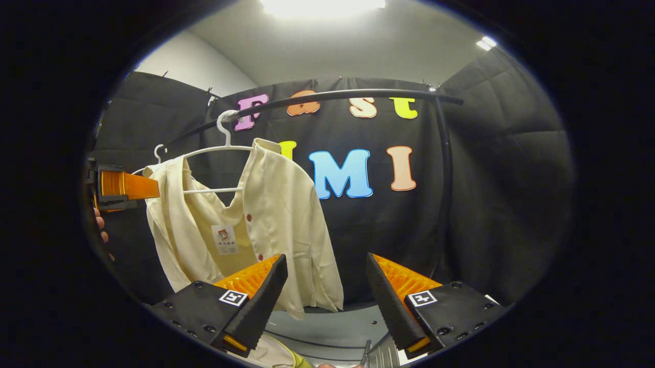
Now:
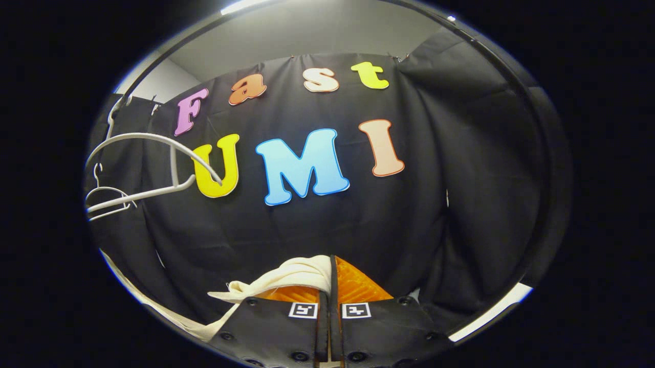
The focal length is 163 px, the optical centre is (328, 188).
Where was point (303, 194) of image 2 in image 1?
[338, 194]
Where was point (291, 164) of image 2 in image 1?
[333, 172]
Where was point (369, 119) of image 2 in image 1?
[396, 145]
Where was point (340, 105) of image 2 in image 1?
[375, 130]
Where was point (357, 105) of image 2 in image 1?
[388, 131]
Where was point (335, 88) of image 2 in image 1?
[373, 115]
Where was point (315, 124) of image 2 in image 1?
[355, 144]
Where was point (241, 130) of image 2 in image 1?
[297, 138]
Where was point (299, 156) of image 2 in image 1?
[340, 167]
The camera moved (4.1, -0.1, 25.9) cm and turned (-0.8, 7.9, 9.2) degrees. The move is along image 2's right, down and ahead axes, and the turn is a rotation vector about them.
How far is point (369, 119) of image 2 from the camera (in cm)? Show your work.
Same point in image 1: (396, 145)
Lens distortion: too large to triangulate
Depth: about 70.3 cm
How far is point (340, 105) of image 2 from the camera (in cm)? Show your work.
Same point in image 1: (375, 130)
Lens distortion: too large to triangulate
Depth: about 68.8 cm
